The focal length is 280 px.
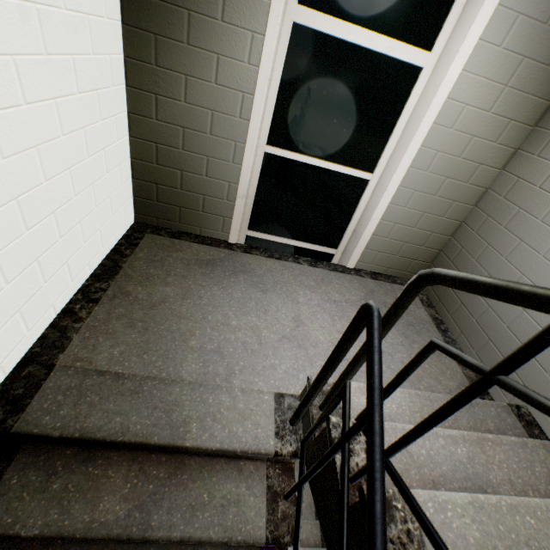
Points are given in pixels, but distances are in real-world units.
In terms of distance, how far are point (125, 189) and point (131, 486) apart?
6.63 feet

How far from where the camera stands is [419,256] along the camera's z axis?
2861 mm

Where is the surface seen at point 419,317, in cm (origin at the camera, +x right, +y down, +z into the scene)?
(134, 39, 255)

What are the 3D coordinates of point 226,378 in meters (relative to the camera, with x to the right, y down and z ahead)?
(-0.28, 0.61, 1.61)

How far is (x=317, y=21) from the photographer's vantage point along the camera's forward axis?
1.85 m

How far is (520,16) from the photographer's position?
5.65ft

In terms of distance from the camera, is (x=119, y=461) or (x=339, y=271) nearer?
(x=119, y=461)

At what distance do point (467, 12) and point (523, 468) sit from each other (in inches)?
104

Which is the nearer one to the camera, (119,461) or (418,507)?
(418,507)

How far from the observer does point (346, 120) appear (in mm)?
2240

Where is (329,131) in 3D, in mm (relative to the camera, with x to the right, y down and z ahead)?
(454, -1197, 2287)

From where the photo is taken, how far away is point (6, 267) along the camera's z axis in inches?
47.7

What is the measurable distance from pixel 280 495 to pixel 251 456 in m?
0.23

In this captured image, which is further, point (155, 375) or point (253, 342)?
point (253, 342)

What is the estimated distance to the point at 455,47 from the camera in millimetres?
1835

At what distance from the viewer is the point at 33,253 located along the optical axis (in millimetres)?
1362

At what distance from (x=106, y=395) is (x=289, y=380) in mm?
993

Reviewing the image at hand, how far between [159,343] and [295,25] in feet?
7.52

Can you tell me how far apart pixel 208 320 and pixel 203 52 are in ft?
5.86

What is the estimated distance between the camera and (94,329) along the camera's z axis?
64.6 inches

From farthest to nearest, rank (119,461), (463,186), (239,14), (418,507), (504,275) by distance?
(463,186), (504,275), (239,14), (119,461), (418,507)

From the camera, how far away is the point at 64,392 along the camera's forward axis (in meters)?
1.35

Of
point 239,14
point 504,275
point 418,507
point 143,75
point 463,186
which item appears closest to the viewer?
point 418,507
